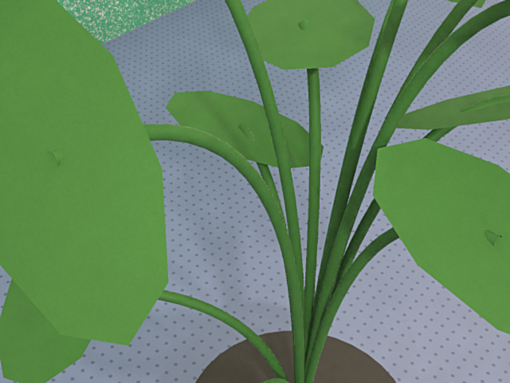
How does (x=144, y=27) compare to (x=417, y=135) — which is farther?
(x=144, y=27)

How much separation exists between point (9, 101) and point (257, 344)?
16.2 cm

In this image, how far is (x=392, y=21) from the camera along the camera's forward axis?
21.7 cm

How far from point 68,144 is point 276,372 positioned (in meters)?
0.177

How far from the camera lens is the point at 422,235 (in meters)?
0.196

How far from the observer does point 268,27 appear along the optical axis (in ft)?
0.847

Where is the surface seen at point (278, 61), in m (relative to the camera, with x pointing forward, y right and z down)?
(0.230, 0.007, -0.041)

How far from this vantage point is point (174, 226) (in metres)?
0.563

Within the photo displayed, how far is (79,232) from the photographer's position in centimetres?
15.0

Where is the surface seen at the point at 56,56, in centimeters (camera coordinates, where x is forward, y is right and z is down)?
(15.3, -4.2, -2.8)

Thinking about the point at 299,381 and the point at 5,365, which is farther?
the point at 299,381

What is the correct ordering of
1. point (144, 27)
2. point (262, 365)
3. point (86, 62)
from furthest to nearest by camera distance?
point (144, 27)
point (262, 365)
point (86, 62)

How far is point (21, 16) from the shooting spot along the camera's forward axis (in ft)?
0.511

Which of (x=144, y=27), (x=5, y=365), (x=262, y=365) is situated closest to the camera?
(x=5, y=365)

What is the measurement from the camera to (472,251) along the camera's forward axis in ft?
0.645

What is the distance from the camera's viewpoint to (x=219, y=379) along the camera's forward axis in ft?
1.123

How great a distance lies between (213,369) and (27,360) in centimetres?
12.7

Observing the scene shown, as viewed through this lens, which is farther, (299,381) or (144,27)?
(144,27)

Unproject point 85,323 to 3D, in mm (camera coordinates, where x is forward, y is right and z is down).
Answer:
(149, -35, 27)

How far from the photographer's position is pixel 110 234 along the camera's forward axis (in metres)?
0.148

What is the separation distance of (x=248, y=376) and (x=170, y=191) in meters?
0.275

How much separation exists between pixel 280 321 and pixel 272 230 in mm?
92

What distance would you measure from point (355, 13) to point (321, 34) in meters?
0.018
